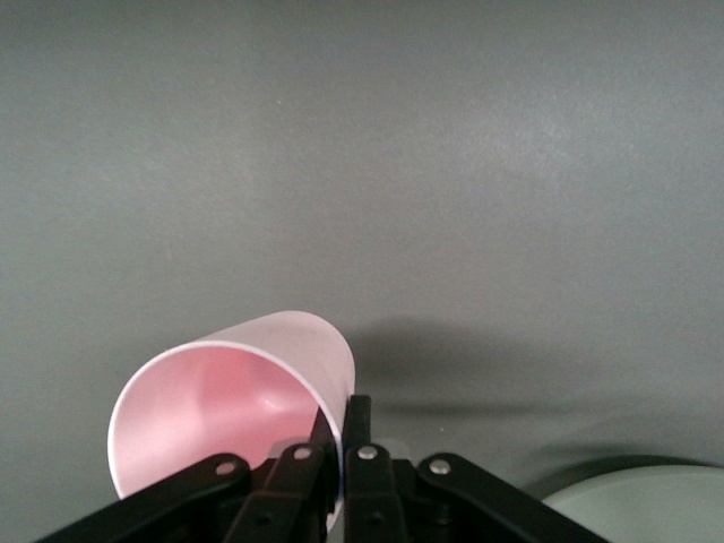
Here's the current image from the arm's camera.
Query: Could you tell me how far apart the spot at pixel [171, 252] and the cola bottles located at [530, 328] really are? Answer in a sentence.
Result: I'd need a view that shows the cola bottles, and this one doesn't.
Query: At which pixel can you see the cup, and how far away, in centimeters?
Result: [225, 412], 17.7 centimeters
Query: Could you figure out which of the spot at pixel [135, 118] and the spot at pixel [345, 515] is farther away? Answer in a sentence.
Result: Comparing the spot at pixel [345, 515] and the spot at pixel [135, 118], the more distant object is the spot at pixel [135, 118].
